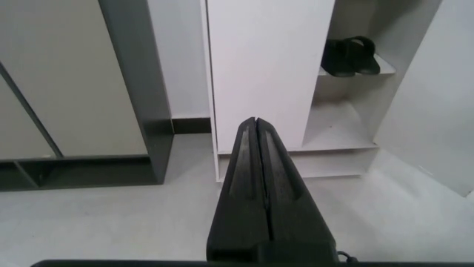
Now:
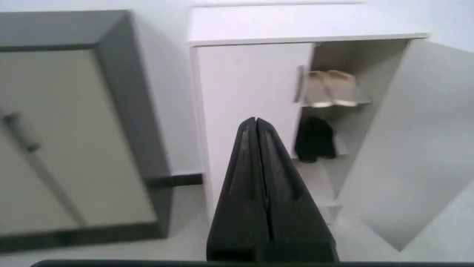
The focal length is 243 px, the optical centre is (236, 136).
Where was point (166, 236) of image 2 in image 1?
[162, 182]
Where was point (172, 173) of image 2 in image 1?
[173, 115]
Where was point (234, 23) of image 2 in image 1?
out of view
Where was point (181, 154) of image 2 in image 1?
[184, 90]
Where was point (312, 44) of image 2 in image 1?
out of view
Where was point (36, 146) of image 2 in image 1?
out of view
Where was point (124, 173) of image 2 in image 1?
[106, 73]
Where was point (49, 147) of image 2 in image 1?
[2, 18]
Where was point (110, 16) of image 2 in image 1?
out of view
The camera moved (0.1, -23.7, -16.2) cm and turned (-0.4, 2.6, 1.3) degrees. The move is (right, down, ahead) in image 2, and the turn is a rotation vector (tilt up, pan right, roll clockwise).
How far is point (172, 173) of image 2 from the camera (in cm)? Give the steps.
Same point in image 1: (173, 115)
Lens distortion: small
Without the rotation = (173, 115) rotated by (0.4, -2.6, -1.3) degrees = (161, 115)
Parallax in y = 115 − 173 = -58 px
Pixels from centre = 115 − 136 = -21 px
Depth = (focal length × move down − pixels from centre × move ahead) ÷ parallax = (243 × (-23.7) − (-21) × (-16.2)) ÷ (-58) = (-5759.1 − 340.2) ÷ (-58) = -6099.3 ÷ (-58) = 105.2 cm
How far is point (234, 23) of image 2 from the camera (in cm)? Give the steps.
Same point in image 1: out of view, so can't triangulate
Depth by eye ≈ 54.8 cm
